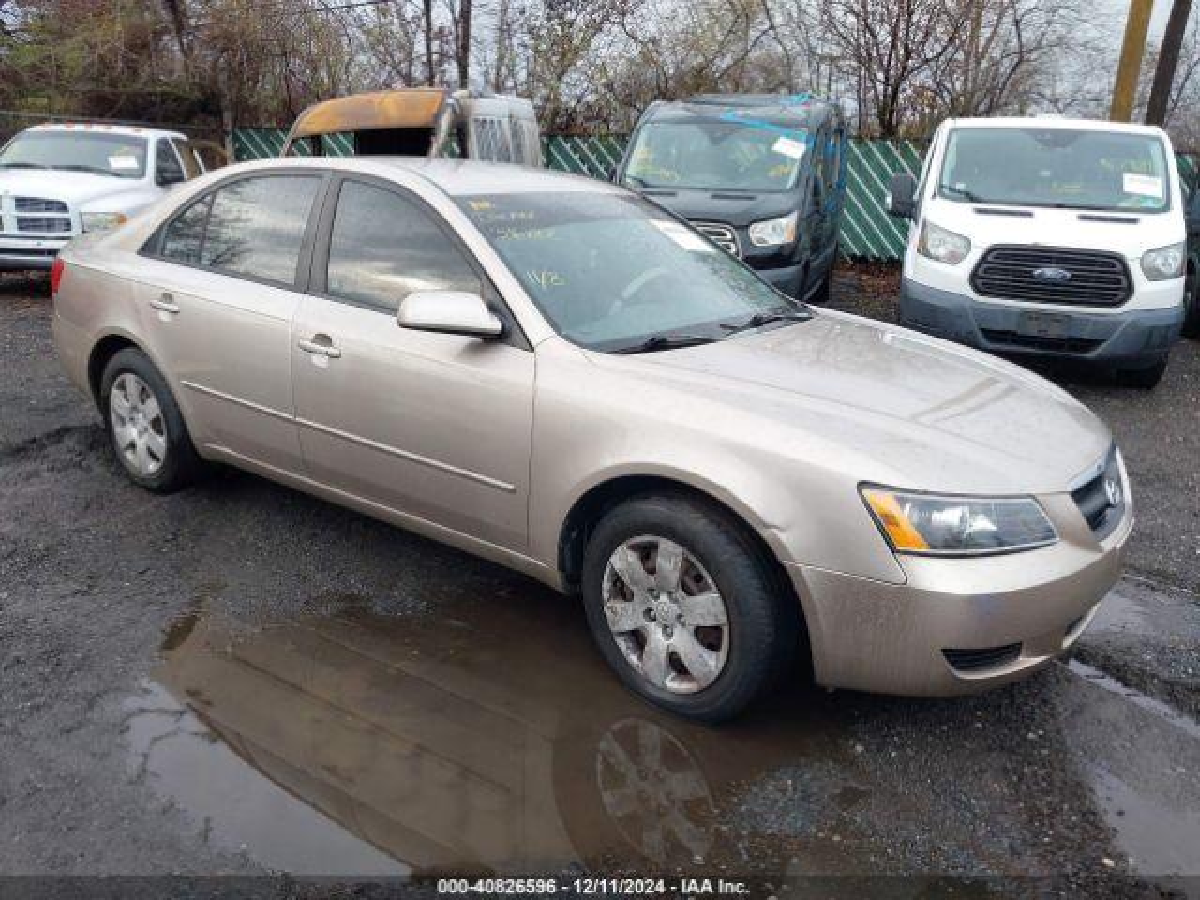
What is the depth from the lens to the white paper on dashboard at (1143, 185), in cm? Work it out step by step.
Edge pixels: (1122, 182), (1164, 188)
True size across the view ≈ 31.5 cm
Size in the image = √((1164 − 1122)² + (188 − 182)²) = 42 px
Focal length ≈ 1010 px
Depth = focal length × true size ÷ size in the image = 1010 × 31.5 ÷ 42 = 757.5 cm
